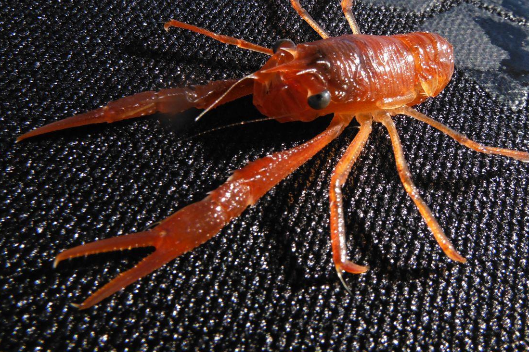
Prompt: Would you say the squat lobster at pixel <291, 99> is wider than 30mm?
Response: Yes

Prompt: Give the depth of the squat lobster at pixel <291, 99> relative to the camera. Report lengths in mm.
Response: 112

